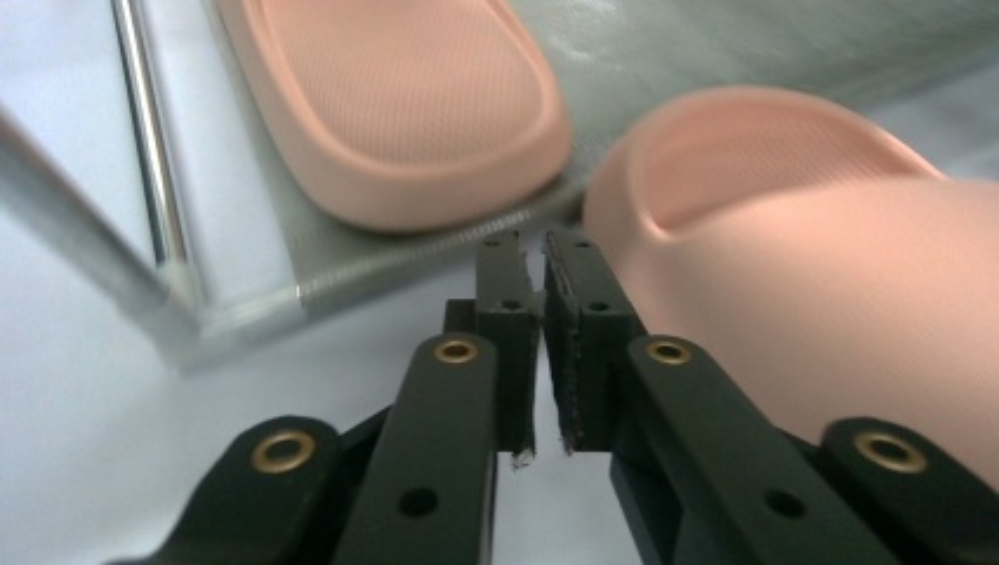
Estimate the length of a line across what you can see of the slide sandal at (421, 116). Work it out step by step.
True span ≈ 9.0 cm
Edge pixels: (265, 116), (566, 116)
Span in pixels = 566 - 265 = 301 px
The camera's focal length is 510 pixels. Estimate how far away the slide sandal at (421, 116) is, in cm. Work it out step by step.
Depth = focal length × true span / span in pixels = 510 × 9.0 / 301 = 15.2 cm
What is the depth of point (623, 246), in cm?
12.5
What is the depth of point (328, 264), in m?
0.14
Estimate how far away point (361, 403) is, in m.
0.13
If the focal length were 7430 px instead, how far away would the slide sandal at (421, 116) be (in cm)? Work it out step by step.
Depth = focal length × true span / span in pixels = 7430 × 9.0 / 301 = 222.2 cm
